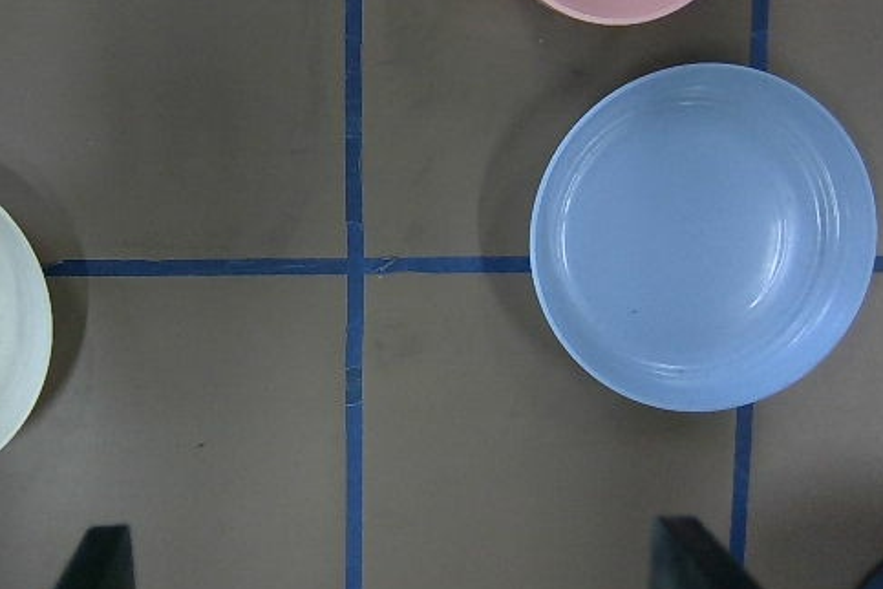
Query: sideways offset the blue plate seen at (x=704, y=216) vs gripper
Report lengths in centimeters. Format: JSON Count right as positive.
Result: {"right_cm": 21.4}
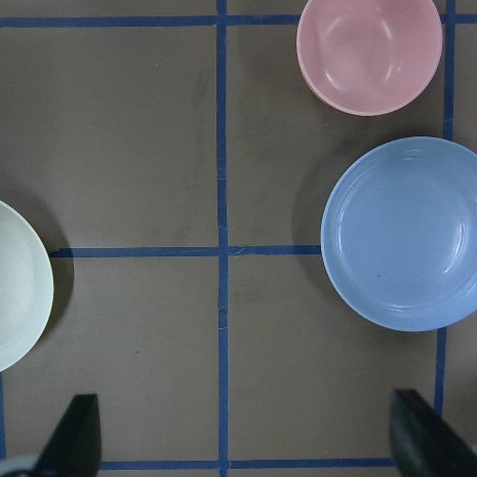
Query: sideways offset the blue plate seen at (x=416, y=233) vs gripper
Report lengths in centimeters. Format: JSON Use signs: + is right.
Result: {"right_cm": 21.2}
